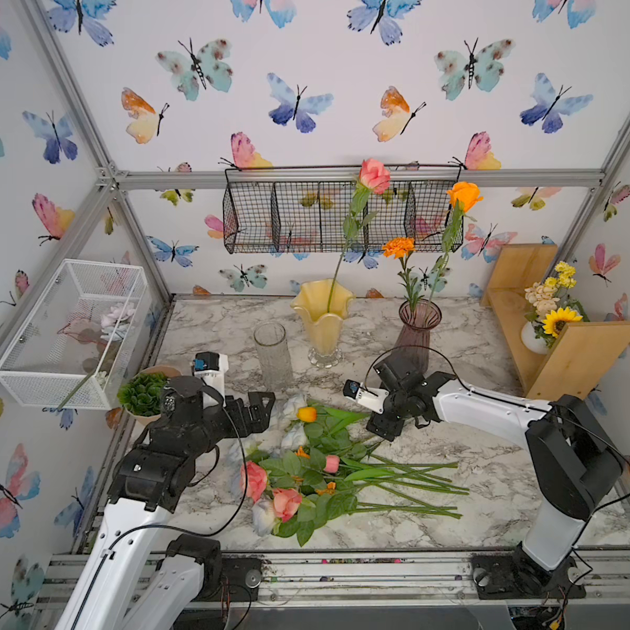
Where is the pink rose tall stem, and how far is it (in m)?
(375, 177), 0.812 m
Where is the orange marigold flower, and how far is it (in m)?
(399, 247), 0.843 m
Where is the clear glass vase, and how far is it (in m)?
(270, 337), 0.951 m
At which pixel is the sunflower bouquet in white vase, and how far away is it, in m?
(548, 314), 0.837 m
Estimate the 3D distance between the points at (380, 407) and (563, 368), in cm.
41.4
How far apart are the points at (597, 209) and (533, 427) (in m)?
0.79
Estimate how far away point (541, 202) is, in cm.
103.6
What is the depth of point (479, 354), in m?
1.10
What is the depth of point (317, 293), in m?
0.97
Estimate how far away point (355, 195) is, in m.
0.87
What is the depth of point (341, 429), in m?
0.92
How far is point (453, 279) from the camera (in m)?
1.19
